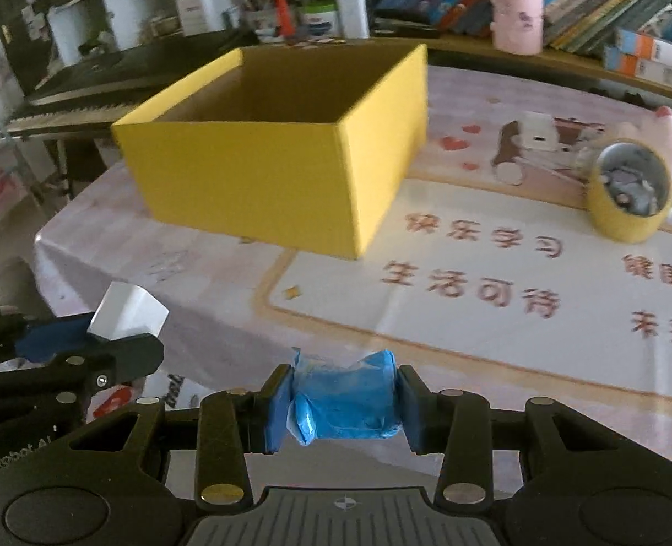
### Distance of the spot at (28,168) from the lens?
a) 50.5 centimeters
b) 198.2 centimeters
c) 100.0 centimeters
c

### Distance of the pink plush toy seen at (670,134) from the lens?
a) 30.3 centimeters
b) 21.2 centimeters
a

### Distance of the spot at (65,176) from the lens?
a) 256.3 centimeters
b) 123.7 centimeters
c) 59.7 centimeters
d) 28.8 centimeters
b

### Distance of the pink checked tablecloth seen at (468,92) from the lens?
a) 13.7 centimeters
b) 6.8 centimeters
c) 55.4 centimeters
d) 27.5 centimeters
c

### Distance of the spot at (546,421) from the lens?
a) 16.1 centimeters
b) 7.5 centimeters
b

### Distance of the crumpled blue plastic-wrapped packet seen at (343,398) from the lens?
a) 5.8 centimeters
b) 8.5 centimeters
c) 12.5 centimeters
c

